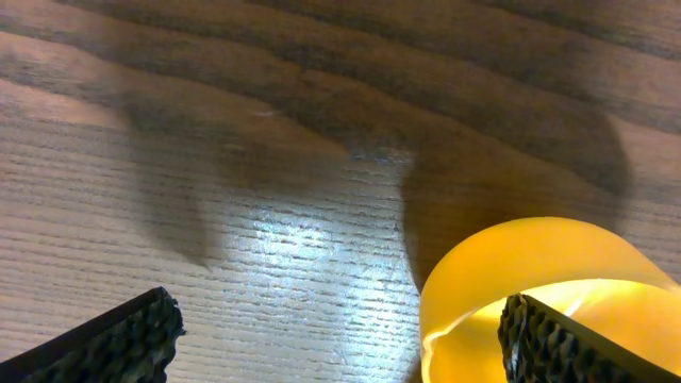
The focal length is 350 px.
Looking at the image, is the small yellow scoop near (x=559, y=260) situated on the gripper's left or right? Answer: right
